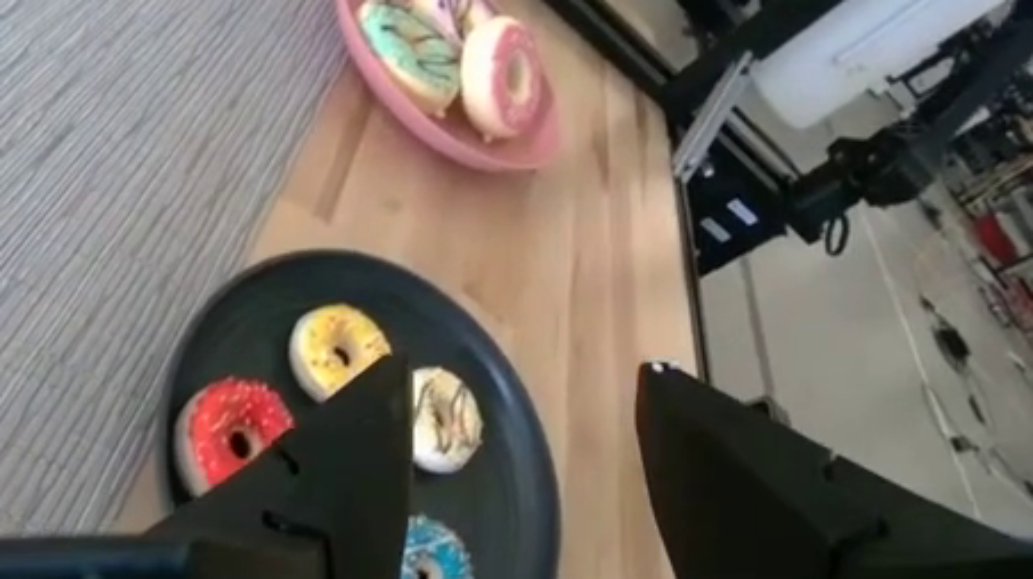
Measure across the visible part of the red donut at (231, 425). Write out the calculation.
True span: about 4.6 cm
Edges: (176, 463), (273, 390)
Span in the image = sqrt((273 - 176)^2 + (463 - 390)^2) = 121 px
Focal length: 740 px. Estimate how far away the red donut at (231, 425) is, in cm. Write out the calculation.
Distance = focal length * true span / span in the image = 740 * 4.6 / 121 = 28.1 cm
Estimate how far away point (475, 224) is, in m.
0.459
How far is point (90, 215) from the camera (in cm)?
29.6
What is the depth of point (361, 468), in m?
0.071
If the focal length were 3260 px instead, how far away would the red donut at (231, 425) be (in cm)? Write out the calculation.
Distance = focal length * true span / span in the image = 3260 * 4.6 / 121 = 123.9 cm
